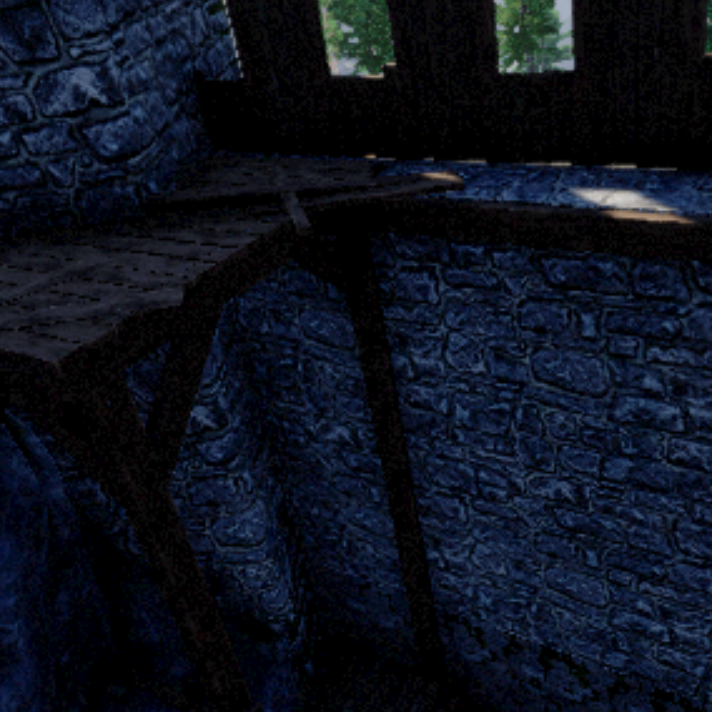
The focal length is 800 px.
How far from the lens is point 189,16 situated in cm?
1023

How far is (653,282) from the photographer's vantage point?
6830mm

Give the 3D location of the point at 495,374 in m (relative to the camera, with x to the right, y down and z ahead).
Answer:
(1.48, 0.22, 8.35)

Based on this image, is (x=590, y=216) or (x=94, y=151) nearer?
(x=590, y=216)

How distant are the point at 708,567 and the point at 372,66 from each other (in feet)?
192

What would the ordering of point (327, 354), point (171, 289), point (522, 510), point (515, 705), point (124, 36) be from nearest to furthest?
point (171, 289) < point (124, 36) < point (522, 510) < point (327, 354) < point (515, 705)

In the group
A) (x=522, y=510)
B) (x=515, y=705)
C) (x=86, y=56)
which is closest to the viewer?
(x=86, y=56)

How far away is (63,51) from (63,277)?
2069 millimetres

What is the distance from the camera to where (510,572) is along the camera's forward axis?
9756 mm

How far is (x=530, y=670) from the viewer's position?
34.5 feet

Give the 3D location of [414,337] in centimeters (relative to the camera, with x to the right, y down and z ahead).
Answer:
(66, -17, 874)

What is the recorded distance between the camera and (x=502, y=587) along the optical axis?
9986 mm

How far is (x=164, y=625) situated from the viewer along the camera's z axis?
416 inches

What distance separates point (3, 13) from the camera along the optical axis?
24.6 feet

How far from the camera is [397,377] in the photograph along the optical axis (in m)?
9.21

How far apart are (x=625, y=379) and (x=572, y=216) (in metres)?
1.68

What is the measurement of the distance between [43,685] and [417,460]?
469 centimetres

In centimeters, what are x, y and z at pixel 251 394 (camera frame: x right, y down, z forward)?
(-136, 56, 1076)

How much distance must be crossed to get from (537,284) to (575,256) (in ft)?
1.61

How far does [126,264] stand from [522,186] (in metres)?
3.63

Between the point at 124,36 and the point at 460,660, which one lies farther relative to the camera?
the point at 460,660

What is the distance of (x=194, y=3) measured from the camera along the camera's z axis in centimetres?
1049

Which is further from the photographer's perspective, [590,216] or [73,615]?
[73,615]
